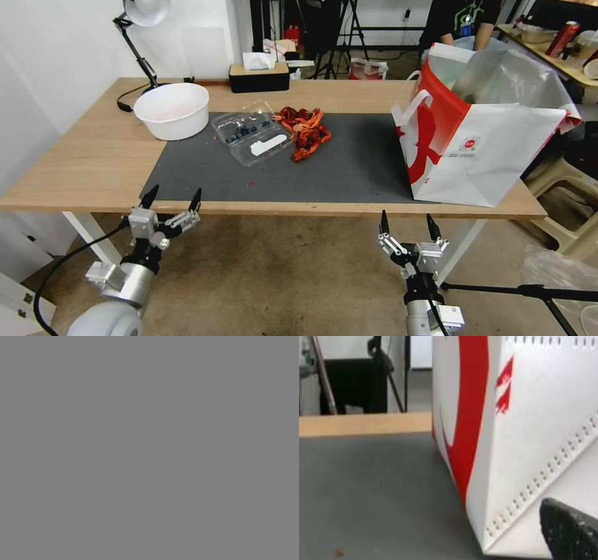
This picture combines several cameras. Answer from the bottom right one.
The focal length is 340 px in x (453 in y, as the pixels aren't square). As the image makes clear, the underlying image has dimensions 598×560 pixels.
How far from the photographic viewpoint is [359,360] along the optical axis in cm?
261.9

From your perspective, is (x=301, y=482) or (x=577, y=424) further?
(x=301, y=482)

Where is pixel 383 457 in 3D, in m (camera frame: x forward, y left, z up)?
(0.434, 0.084, -0.010)

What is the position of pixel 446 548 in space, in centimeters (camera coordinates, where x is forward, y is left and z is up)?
(22.7, 0.1, -5.0)

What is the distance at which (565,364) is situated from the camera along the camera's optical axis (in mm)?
190

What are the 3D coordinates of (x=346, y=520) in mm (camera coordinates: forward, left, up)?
(257, 80, -42)

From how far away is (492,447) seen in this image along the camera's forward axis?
195mm

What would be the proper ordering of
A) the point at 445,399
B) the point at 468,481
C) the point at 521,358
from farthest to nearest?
1. the point at 445,399
2. the point at 468,481
3. the point at 521,358

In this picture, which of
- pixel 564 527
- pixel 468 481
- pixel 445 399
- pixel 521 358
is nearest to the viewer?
pixel 564 527

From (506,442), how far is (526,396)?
0.020m

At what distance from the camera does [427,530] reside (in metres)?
0.250

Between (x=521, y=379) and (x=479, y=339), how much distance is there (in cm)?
4.0

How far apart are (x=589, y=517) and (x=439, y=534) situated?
0.138 m

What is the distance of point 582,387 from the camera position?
192 mm

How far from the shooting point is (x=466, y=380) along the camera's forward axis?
24.0cm

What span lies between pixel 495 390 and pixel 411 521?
110 millimetres

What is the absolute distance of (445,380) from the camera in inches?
11.61

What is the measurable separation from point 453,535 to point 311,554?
0.327 feet

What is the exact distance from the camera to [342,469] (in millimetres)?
379

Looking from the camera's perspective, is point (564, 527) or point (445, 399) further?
point (445, 399)

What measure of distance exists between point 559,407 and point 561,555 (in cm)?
8.3

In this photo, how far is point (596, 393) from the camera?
0.194m

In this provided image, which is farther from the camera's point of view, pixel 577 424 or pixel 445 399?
pixel 445 399
